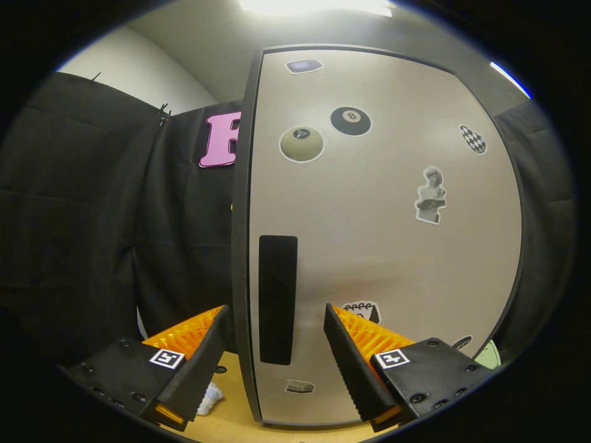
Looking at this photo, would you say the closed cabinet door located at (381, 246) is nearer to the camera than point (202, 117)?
yes
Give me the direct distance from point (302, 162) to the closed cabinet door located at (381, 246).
My estimate is 0.116 meters.
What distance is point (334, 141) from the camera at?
Estimated at 0.181 meters.
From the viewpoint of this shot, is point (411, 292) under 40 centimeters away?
yes
